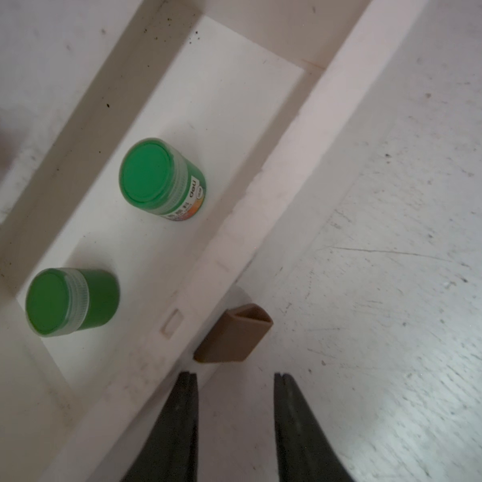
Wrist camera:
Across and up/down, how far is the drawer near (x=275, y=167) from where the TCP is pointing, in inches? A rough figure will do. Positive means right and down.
0, -3
